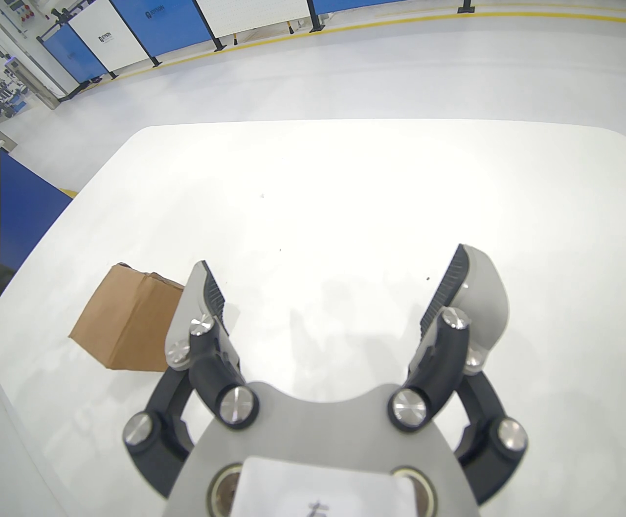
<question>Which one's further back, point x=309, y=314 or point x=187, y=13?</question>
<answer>point x=187, y=13</answer>
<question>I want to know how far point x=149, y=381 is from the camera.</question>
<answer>249 mm</answer>
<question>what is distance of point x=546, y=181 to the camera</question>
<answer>256 mm</answer>
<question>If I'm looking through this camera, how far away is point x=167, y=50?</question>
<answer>3274 mm</answer>
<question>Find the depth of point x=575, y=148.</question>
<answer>268 mm</answer>
